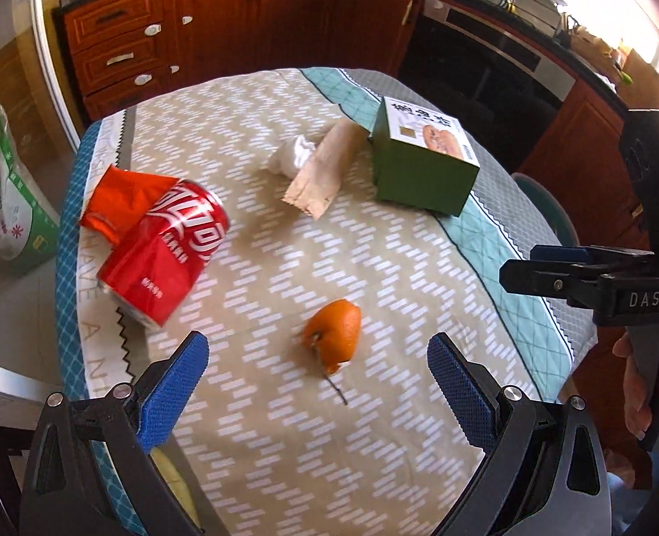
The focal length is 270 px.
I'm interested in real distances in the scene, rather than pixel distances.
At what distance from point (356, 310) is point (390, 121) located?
0.576ft

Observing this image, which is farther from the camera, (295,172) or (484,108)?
(484,108)

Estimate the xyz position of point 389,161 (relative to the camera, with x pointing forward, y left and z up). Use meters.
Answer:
(0.224, -0.054, 0.093)

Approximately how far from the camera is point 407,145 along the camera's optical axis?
21.3 cm

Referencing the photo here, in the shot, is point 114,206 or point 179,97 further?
point 179,97

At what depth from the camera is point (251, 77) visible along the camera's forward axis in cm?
33.4

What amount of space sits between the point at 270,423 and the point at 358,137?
276 mm

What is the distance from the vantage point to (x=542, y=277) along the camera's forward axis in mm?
108

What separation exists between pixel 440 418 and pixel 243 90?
17.66 inches

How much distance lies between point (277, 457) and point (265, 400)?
39mm

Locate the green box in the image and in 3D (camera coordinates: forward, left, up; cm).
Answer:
(421, 167), at (22.5, -8.4, 9.0)

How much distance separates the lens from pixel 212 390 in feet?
0.492

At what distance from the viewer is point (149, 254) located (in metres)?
0.132

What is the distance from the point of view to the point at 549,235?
0.296 metres

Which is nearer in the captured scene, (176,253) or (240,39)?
(176,253)

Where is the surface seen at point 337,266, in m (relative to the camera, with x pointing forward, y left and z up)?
(0.211, -0.006, 0.001)

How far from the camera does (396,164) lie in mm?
225

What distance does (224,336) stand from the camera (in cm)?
16.9
